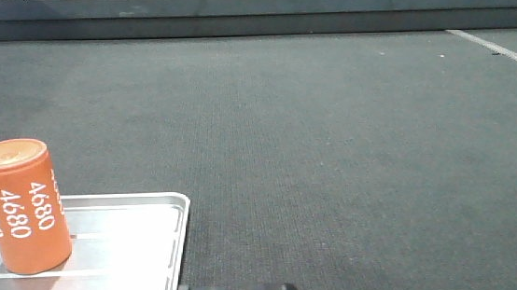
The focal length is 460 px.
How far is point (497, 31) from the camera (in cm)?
91.9
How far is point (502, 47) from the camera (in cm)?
81.7
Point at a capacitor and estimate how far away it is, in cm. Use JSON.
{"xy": [20, 207], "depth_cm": 28.7}
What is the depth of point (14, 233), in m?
0.295
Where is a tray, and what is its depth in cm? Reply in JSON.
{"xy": [118, 272], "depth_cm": 31.2}
